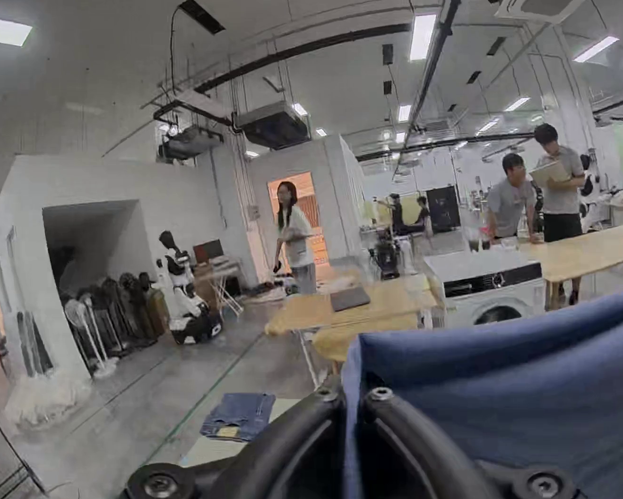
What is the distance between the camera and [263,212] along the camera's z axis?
21.818ft

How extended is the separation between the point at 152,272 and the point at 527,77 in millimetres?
9549

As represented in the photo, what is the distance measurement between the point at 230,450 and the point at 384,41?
749.9 cm

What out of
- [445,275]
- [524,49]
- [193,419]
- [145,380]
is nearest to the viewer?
[445,275]

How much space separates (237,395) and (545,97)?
25.516 feet

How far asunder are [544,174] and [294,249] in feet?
8.135

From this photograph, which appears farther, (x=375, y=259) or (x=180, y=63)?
(x=180, y=63)

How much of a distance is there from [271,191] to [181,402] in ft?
17.459

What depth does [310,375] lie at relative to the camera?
85.01 inches

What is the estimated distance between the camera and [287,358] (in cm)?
255.6

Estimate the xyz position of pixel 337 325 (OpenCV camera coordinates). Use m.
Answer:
(0.131, 0.396, 1.357)

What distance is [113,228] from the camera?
4.484 m

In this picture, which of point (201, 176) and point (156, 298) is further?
point (201, 176)

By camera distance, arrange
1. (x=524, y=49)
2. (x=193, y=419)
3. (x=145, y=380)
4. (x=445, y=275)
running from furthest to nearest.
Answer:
(x=524, y=49)
(x=145, y=380)
(x=193, y=419)
(x=445, y=275)

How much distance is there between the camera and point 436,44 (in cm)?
305.9

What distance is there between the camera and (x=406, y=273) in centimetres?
256.8

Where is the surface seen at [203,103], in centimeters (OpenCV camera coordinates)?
(-169.6, -220.3, 356.5)

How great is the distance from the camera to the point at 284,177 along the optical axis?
21.032 feet

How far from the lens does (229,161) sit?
5849mm

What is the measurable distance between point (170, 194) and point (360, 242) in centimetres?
430.3

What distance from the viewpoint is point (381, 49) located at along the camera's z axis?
18.041 feet

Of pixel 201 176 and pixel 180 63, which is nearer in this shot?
pixel 180 63

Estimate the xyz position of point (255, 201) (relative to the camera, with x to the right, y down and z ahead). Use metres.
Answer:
(-1.403, -1.192, 6.565)
